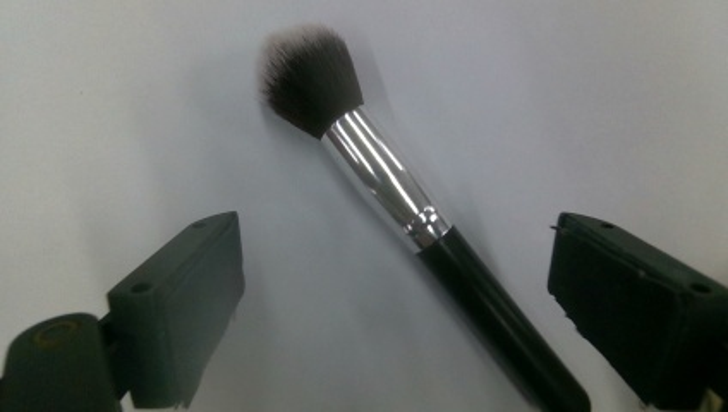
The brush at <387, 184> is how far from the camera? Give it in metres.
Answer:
It's about 0.122 metres away.
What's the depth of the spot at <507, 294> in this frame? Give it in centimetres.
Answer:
Somewhere near 12.5 centimetres.
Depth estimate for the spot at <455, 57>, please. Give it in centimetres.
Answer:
Maybe 14.0 centimetres.
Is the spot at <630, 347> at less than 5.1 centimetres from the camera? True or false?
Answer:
False.
